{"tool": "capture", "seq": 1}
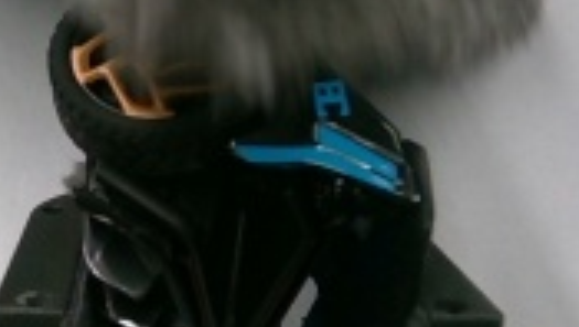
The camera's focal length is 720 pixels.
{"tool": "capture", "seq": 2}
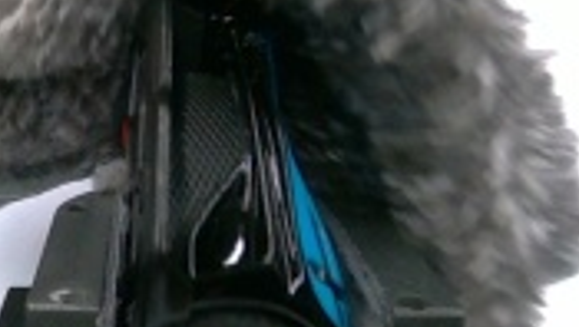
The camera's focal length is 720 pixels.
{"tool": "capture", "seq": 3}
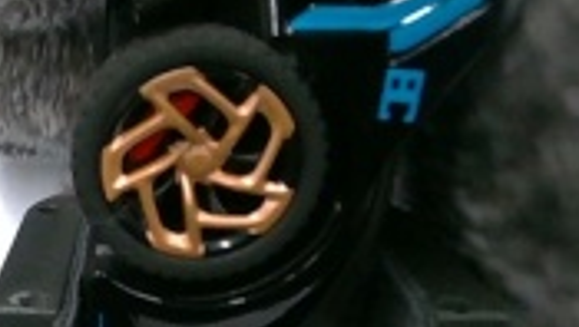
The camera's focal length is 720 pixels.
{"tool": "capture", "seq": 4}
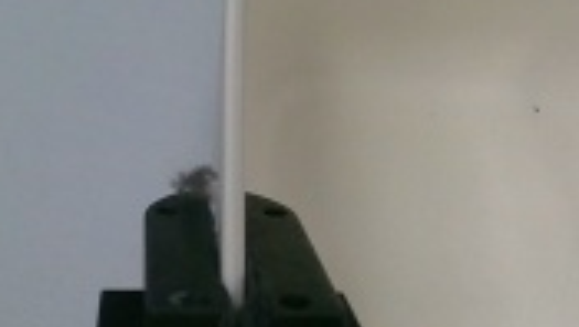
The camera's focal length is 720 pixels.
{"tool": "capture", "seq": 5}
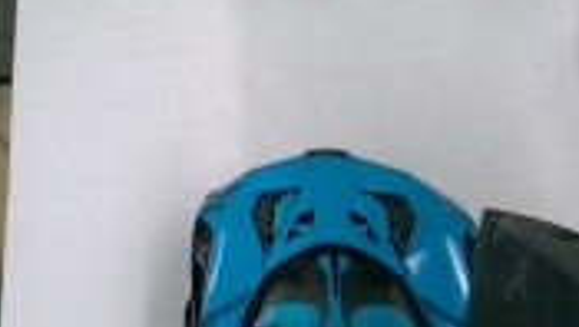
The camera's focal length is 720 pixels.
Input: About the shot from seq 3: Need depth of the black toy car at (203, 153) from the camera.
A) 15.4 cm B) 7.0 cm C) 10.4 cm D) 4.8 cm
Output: B
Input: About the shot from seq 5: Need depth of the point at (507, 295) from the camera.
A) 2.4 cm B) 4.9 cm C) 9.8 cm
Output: C
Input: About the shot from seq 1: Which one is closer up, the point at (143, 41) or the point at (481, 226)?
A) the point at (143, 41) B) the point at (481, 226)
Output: A
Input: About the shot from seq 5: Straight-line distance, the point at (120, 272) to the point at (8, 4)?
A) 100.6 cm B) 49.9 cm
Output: A
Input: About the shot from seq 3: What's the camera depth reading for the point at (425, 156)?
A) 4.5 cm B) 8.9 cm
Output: B
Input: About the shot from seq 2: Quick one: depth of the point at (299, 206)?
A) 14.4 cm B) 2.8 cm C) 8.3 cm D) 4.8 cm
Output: C
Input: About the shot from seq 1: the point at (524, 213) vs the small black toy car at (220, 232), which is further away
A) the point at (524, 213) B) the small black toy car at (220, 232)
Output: A
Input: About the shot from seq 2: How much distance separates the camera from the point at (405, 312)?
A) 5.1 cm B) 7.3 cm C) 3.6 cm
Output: B
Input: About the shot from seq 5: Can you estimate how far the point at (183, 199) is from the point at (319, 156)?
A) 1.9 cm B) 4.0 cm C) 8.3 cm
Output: B
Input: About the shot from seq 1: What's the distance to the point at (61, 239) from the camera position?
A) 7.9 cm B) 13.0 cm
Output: A
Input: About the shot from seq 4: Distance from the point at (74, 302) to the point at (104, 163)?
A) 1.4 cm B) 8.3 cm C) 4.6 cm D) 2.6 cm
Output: C
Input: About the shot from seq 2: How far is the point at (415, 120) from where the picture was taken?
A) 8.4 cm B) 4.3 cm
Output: A
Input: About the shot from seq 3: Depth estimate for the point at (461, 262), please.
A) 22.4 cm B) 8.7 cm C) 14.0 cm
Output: B
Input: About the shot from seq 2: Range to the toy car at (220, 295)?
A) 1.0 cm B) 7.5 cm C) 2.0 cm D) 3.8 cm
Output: B
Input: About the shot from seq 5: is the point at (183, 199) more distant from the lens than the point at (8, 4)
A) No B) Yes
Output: A
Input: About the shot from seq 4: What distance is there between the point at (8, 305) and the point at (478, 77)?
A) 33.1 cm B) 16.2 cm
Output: B
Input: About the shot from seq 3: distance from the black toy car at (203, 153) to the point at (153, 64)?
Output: 1.0 cm
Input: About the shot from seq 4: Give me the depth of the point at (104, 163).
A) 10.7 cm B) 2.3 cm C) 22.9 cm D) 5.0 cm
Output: C
